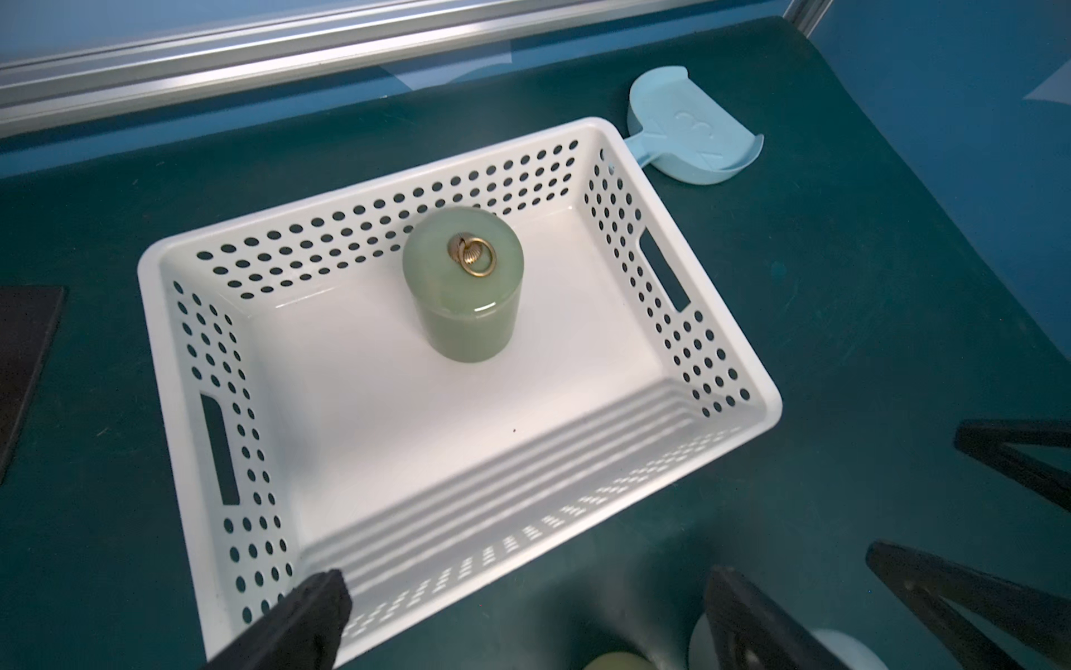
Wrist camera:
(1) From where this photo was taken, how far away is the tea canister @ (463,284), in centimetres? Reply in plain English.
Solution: The z-distance from the camera to the tea canister @ (463,284) is 22.9 cm.
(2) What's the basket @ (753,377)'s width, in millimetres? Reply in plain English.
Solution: From the image, the width of the basket @ (753,377) is estimated at 335 mm.
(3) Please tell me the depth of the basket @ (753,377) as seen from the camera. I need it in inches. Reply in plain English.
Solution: The basket @ (753,377) sits 9.6 in from the camera.
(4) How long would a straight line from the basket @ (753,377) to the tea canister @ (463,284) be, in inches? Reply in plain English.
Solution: The basket @ (753,377) and the tea canister @ (463,284) are 7.7 in apart.
